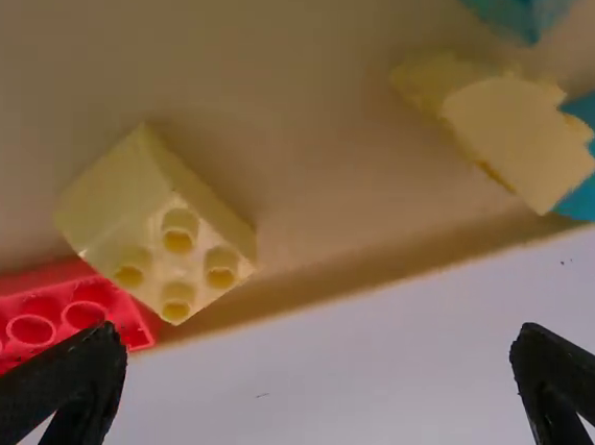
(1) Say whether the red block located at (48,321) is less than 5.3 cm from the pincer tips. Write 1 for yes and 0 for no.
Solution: 0
